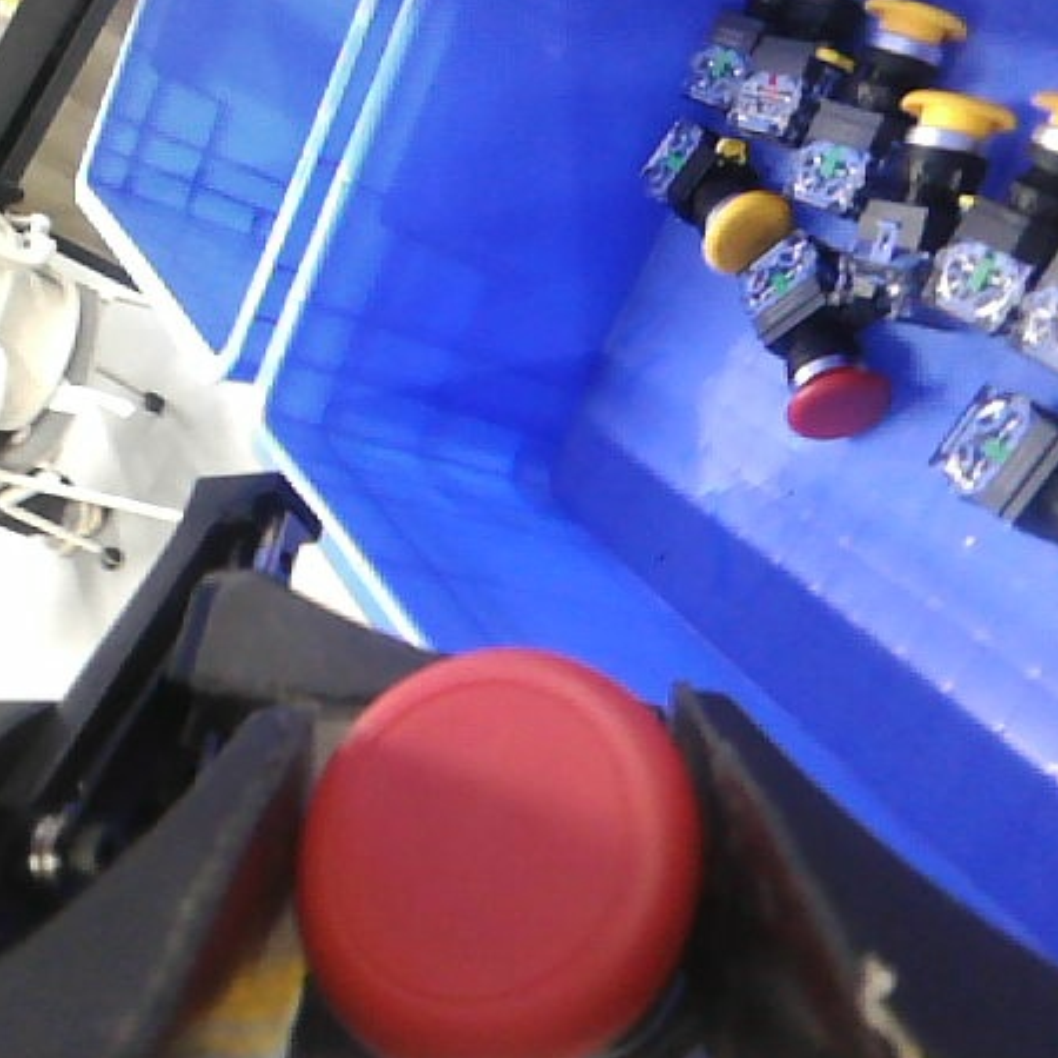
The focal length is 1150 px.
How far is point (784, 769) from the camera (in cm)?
9.6
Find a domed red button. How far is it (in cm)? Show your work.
Position in the image: (504, 847)
Endpoints: (299, 855), (701, 855)
Size in the image = 701 - 299 = 402 px
Physical size ~ 3.4 cm
Distance = focal length * physical size / size in the image = 1150 * 3.4 / 402 = 9.7 cm
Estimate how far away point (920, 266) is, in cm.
37.5
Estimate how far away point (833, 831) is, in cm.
8.7
